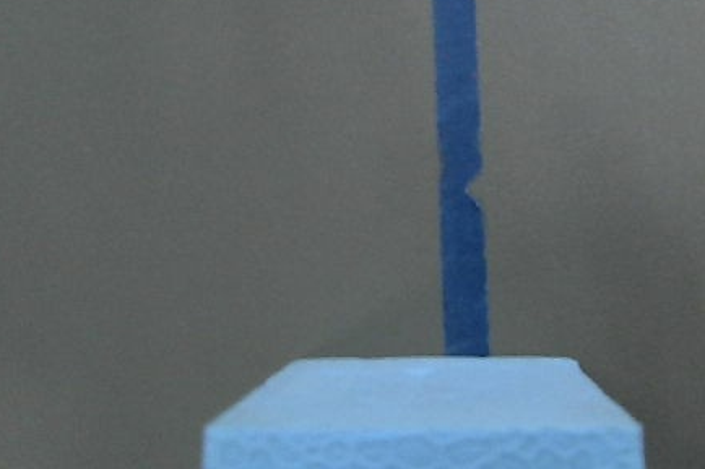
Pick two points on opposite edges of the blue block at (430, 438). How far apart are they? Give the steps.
Actual span ≈ 5.3 cm
Edge pixels: (205, 438), (642, 438)
Apparent span = 642 − 205 = 437 px
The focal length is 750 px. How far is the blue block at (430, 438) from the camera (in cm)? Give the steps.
Distance from the camera = focal length × actual span ÷ apparent span = 750 × 5.3 ÷ 437 = 9.1 cm
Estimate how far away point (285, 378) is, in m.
0.130
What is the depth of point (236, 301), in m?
0.170
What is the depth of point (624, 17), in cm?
17.6
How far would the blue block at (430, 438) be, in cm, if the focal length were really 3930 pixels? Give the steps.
Distance from the camera = focal length × actual span ÷ apparent span = 3930 × 5.3 ÷ 437 = 47.7 cm
